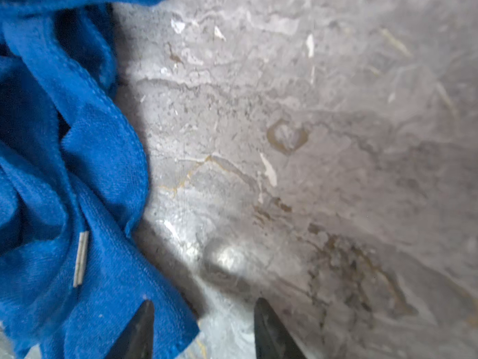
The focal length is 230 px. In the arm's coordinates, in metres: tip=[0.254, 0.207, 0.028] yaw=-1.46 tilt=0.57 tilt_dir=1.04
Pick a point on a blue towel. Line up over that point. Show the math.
Blue towel: at (12, 40)
Spot straight below the gripper: (217, 291)
Offset right in the image ≈ -0.087 m
Offset up in the image ≈ 0.106 m
Image right, in the arm's axes = (cos(yaw), sin(yaw)) = (cos(-1.46), sin(-1.46)) = (0.111, -0.994)
Image up, in the arm's axes = (-sin(yaw), cos(yaw)) = (0.994, 0.111)
Move = offset right × image right + offset up × image up = -0.087 × (0.111, -0.994) + 0.106 × (0.994, 0.111) = (0.096, 0.098) m
New position = tip + move = (0.254, 0.207) + (0.096, 0.098) = (0.350, 0.305) m
Length of the move = √(0.096² + 0.098²) = 0.137 m
Already lined up (within 0.02 m)? 0.137 ≥ 0.02, so no
